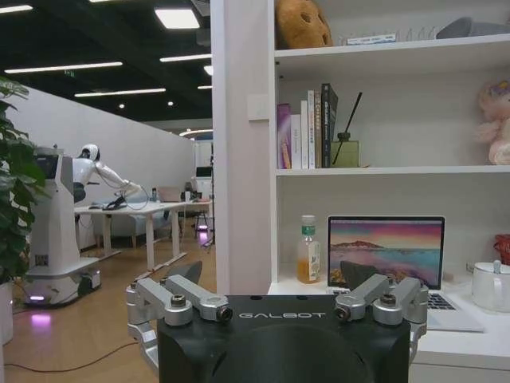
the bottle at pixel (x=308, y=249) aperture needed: 6 cm
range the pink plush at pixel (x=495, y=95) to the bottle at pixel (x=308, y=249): 77 cm
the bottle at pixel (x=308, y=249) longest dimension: 20 cm
